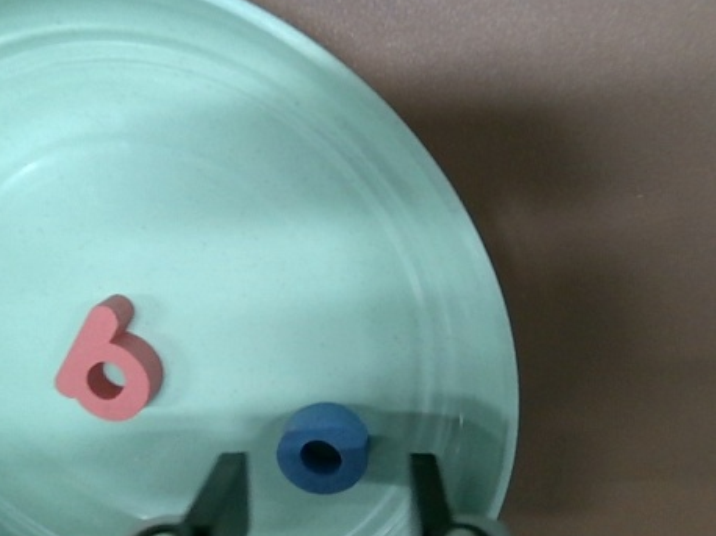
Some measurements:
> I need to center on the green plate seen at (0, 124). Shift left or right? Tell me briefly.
That's left.
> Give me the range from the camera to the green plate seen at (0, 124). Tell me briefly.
Close to 14.3 cm.
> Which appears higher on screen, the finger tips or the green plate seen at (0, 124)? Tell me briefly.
In the picture, the green plate seen at (0, 124) appears higher than the finger tips.
